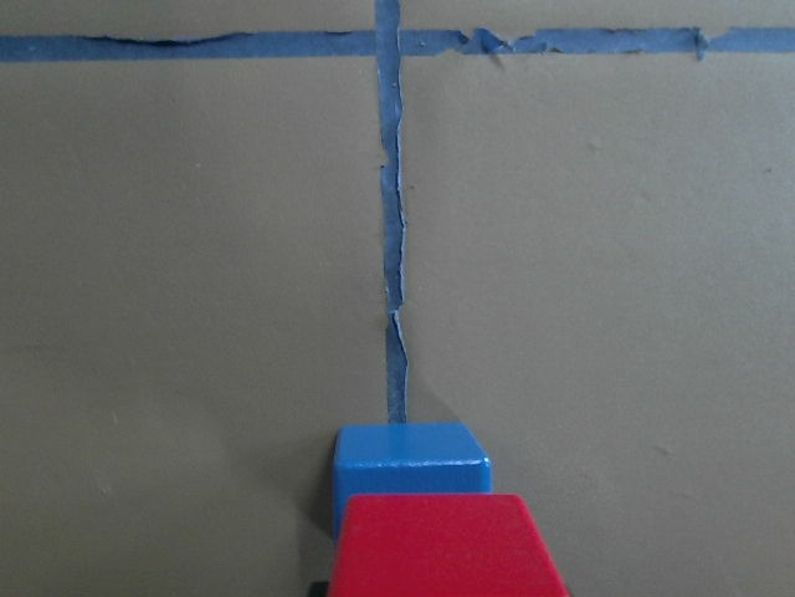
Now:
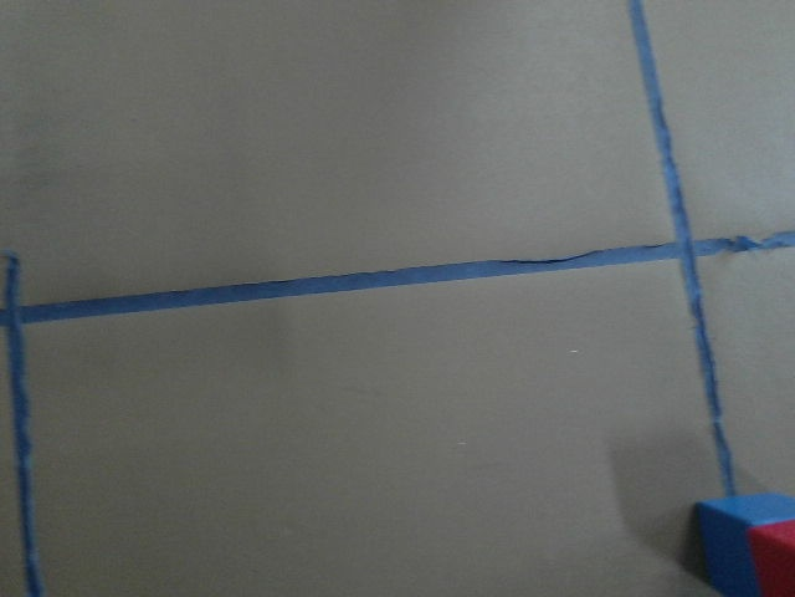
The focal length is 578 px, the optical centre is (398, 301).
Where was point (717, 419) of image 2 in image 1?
[396, 309]
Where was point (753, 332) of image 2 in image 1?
[476, 183]
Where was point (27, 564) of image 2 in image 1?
out of view
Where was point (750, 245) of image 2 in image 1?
[495, 45]
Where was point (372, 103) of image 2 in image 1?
out of view
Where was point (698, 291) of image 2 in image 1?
[399, 110]
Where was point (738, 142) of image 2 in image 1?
out of view
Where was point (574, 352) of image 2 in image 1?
[184, 185]
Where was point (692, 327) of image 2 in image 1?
[379, 166]
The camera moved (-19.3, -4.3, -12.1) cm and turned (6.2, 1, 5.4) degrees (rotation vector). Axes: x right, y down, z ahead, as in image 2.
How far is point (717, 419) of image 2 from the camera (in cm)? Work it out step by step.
Match in image 1: (396, 309)
Lens distortion: small
Without the rotation = (396, 309) rotated by (-6.2, -1, -5.4) degrees = (390, 372)
Parallax in x = 390 - 717 = -327 px
Pixels from centre = 390 - 398 = -8 px
Depth = (focal length * move right - pixels from centre * move ahead) / parallax = (578 * (-19.3) - (-8) * (-12.1)) / (-327) = (-11155.4 - 96.8) / (-327) = -11252.2 / (-327) = 34.4 cm
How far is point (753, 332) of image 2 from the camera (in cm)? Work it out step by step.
Match in image 1: (476, 183)
Lens distortion: small
Without the rotation = (476, 183) rotated by (-6.2, -1, -5.4) degrees = (456, 241)
Parallax in x = 456 - 753 = -297 px
Pixels from centre = 456 - 398 = 58 px
Depth = (focal length * move right - pixels from centre * move ahead) / parallax = (578 * (-19.3) - 58 * (-12.1)) / (-297) = (-11155.4 - (-701.8)) / (-297) = -10453.6 / (-297) = 35.2 cm
